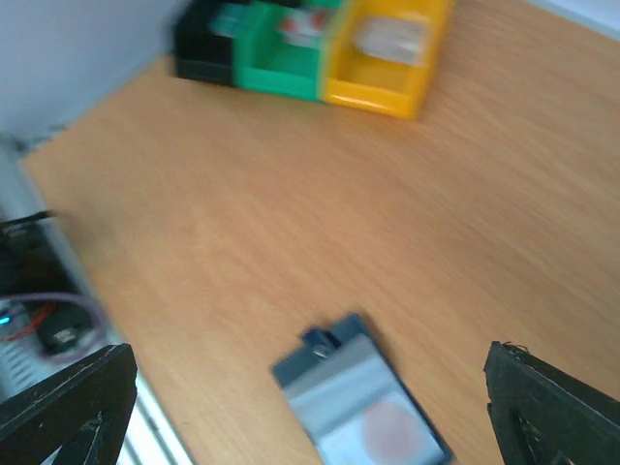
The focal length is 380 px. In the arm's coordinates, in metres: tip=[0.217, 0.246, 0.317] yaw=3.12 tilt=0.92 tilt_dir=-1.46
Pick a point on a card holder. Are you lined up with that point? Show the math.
Card holder: at (358, 414)
Spot straight below the gripper: (362, 403)
Offset right in the picture ≈ -0.005 m
Offset up in the picture ≈ -0.009 m
Picture right, in the arm's axes = (cos(yaw), sin(yaw)) = (cos(3.12), sin(3.12)) = (-1.000, 0.022)
Picture up, in the arm's axes = (-sin(yaw), cos(yaw)) = (-0.022, -1.000)
Move = offset right × picture right + offset up × picture up = -0.005 × (-1.000, 0.022) + (-0.009) × (-0.022, -1.000) = (0.005, 0.009) m
Goal = tip + move = (0.217, 0.246) + (0.005, 0.009) = (0.222, 0.255) m
Length of the move = √(0.005² + 0.009²) = 0.010 m
Lined up (within 0.02 m)? 0.010 < 0.02, so yes
